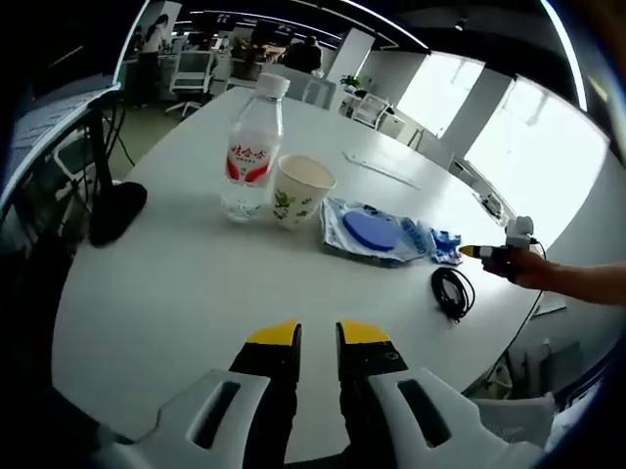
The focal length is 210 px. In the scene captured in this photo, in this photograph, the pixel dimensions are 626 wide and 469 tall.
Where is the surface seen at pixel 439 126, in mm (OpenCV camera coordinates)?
(2116, -1866, 2828)

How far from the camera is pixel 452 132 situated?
8.334ft

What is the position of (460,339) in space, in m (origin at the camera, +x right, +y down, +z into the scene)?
(0.233, 0.177, 0.249)

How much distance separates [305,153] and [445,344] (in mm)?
469

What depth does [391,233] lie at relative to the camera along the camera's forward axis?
341 mm

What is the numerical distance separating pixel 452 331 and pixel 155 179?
522 mm

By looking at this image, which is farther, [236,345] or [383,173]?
[383,173]

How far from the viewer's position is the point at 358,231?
12.18 inches

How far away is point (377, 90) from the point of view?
4.49 metres

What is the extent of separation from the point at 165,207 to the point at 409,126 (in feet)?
13.66

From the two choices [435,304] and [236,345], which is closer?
[236,345]

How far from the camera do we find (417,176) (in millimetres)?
727

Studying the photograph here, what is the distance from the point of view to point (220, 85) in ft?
7.75

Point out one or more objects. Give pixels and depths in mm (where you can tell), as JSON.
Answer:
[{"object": "paper cup", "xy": [298, 191], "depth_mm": 223}, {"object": "cable", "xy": [452, 291]}, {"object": "thin pale strip", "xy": [380, 168], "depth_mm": 596}, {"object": "pouch", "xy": [376, 229], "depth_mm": 331}, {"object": "water bottle", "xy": [252, 147]}]

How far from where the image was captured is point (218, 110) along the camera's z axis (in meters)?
0.48

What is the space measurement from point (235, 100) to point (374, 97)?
2992mm

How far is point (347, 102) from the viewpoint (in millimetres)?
3066

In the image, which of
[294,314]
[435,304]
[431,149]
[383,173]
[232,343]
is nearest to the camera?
[232,343]
